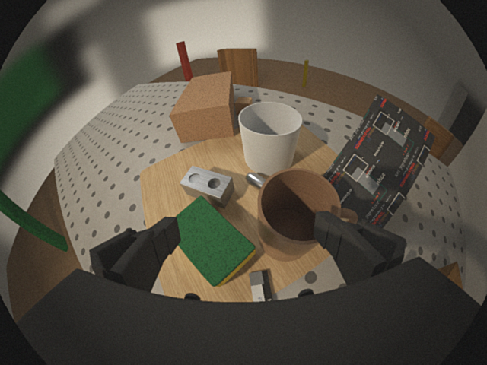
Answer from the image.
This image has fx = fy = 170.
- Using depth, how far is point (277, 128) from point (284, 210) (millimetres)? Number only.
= 151
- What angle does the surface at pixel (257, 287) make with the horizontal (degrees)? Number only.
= 0
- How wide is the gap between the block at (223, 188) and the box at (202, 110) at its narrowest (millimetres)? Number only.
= 99
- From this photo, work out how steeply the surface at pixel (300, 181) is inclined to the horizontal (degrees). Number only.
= 90
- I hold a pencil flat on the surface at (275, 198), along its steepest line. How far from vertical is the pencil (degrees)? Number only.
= 0
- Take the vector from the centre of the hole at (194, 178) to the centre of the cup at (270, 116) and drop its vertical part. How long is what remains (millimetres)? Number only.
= 133
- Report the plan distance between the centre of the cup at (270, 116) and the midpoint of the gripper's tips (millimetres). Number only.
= 172
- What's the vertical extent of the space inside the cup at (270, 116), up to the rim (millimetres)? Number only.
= 82
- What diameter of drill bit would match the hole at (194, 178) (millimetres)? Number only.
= 18
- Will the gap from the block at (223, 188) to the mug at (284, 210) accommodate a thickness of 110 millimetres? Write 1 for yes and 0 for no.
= 0
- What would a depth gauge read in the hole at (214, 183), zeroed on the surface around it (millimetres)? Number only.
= 10
